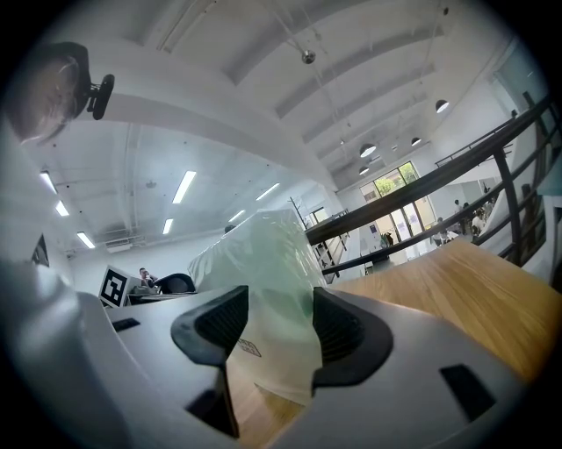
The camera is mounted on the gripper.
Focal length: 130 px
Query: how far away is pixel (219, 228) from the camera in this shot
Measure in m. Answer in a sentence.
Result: I'd estimate 7.25 meters.
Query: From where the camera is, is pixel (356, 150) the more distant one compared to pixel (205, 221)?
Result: no
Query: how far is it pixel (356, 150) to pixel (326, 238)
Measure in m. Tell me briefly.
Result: About 6.97 meters apart.
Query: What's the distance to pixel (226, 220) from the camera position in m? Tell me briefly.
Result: 7.43 meters.
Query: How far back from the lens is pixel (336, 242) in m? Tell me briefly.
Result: Estimated at 2.78 meters.
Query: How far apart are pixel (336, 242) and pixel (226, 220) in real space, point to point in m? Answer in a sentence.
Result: I get 6.38 meters.
